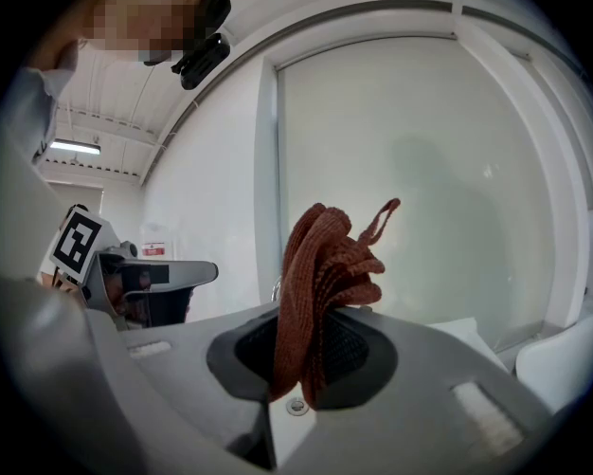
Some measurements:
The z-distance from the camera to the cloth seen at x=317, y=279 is 9.2 cm.
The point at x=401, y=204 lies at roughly 47.6 cm from the camera.
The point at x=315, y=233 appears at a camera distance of 9.1 cm.
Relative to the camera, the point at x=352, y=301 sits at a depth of 9.4 cm.
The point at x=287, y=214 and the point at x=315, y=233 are 63.7 cm apart.
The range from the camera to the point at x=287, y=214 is 71.6 cm.
